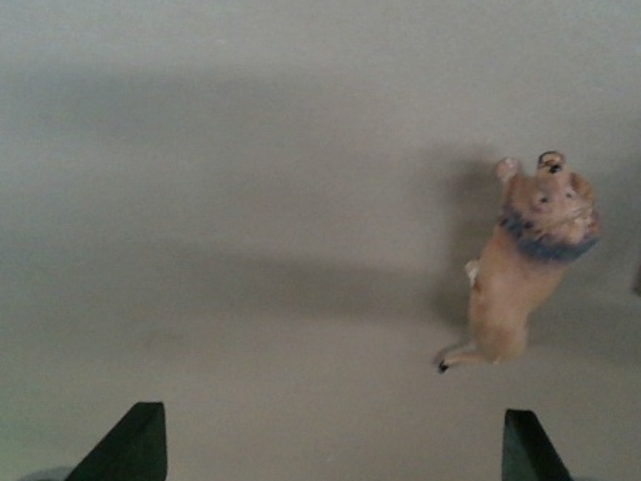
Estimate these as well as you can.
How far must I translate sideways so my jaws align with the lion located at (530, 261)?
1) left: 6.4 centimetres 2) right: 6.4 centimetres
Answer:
2
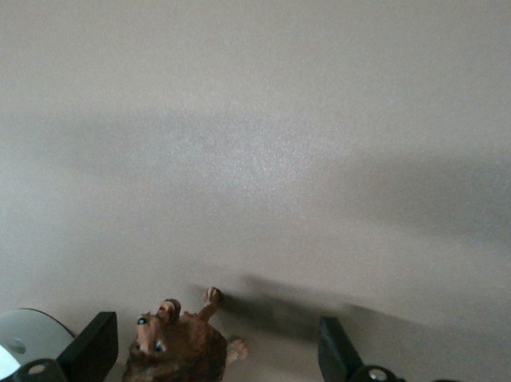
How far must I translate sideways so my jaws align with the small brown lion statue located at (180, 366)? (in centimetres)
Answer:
Left: 1.0 centimetres.
